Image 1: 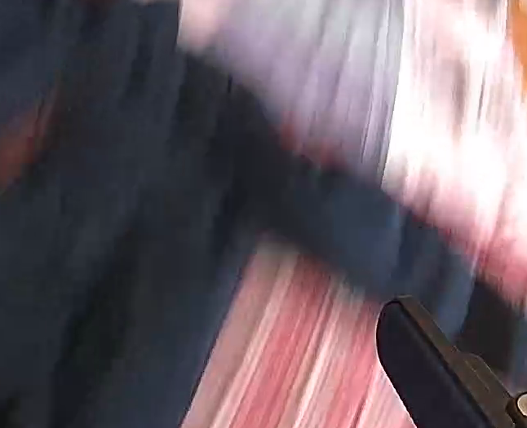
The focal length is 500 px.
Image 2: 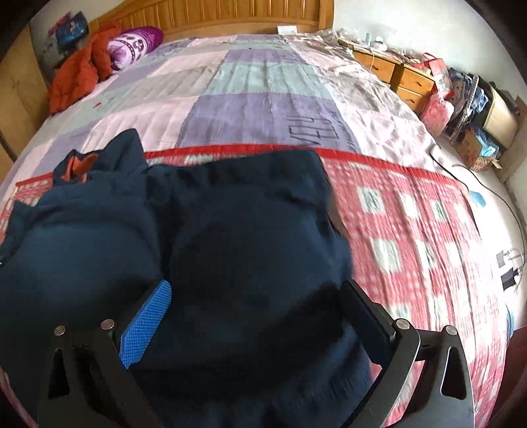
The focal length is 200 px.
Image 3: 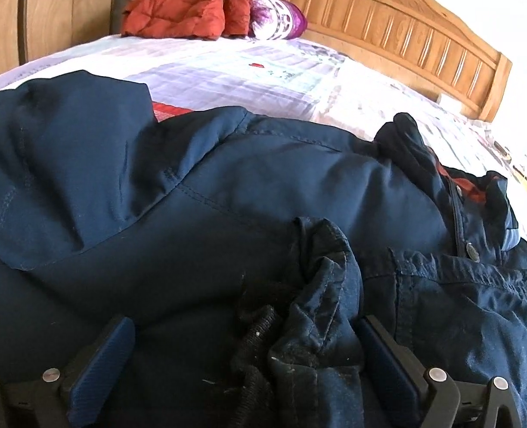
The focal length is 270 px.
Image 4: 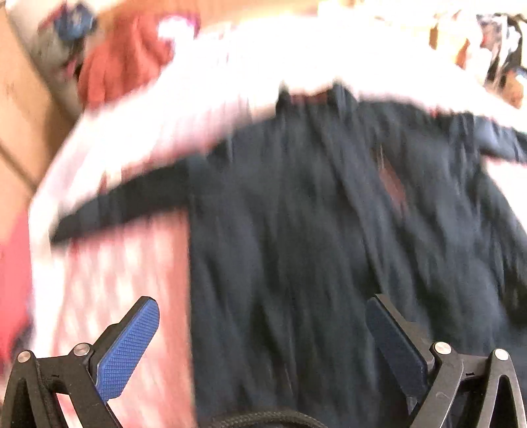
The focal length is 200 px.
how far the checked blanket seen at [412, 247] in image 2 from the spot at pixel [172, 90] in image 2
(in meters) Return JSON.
{"result_m": 0.627}
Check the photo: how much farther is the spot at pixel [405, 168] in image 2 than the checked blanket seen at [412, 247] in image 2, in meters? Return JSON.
{"result_m": 0.077}
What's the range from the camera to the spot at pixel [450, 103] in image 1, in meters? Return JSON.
{"result_m": 0.799}
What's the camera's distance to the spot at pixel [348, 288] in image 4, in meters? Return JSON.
{"result_m": 0.268}
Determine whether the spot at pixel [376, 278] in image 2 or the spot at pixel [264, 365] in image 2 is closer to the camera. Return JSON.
{"result": "spot at pixel [264, 365] in image 2"}
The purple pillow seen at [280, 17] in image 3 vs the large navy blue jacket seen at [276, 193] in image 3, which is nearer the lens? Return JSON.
{"result": "large navy blue jacket"}
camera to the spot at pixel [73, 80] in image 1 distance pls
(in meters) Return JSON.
{"result_m": 0.504}
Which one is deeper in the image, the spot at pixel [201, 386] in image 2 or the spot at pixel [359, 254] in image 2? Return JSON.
{"result": "spot at pixel [359, 254] in image 2"}
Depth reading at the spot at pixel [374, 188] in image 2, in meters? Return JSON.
{"result_m": 0.246}
